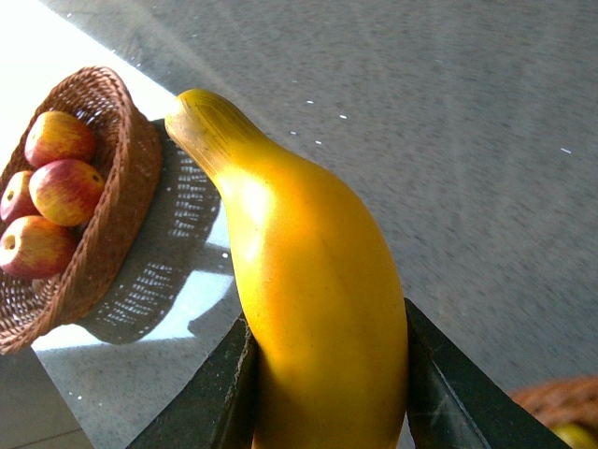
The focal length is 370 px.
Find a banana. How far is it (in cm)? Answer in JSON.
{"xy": [319, 284], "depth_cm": 7.5}
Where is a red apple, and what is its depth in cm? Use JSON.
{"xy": [59, 136], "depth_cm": 42.4}
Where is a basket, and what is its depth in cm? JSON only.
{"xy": [34, 306], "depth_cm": 47.2}
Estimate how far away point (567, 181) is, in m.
0.25
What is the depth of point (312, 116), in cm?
35.5
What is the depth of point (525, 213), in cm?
25.9
